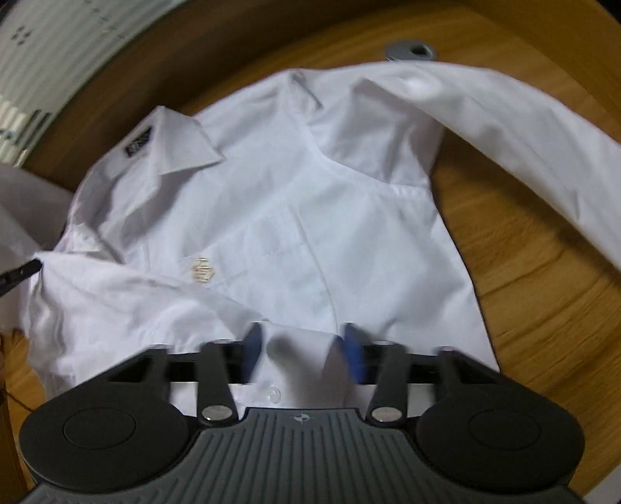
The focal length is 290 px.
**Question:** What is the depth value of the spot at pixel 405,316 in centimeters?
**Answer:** Around 14.4 cm

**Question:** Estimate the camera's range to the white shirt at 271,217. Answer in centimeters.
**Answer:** Around 19.0 cm

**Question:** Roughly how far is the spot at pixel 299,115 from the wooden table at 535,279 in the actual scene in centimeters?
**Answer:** Around 19.9 cm

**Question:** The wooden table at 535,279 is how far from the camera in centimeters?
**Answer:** Around 13.0 cm

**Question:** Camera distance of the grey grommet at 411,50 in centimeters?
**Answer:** Around 21.5 cm

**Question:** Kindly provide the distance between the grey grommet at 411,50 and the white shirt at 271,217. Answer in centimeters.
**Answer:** Around 22.1 cm

